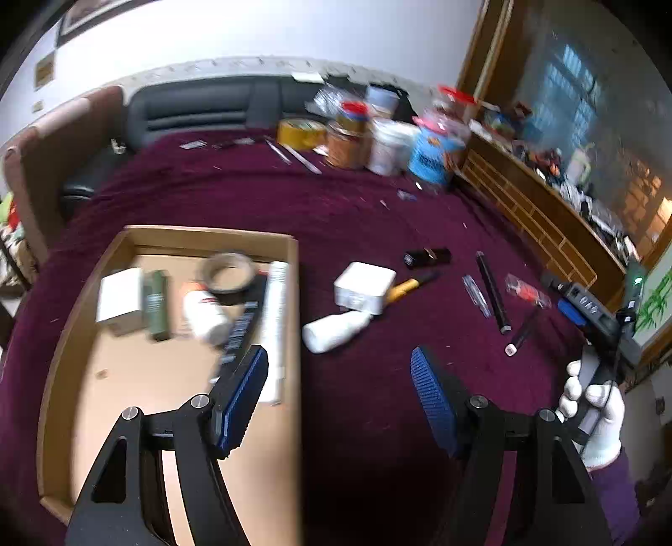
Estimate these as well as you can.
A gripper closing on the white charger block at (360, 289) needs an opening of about 5 centimeters.
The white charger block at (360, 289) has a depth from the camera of 24 centimeters.
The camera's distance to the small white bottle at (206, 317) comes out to 18 centimeters.
